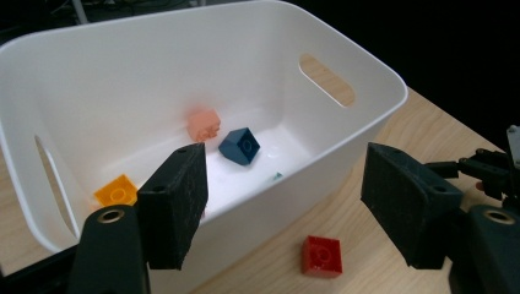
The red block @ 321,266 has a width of 3.4cm.
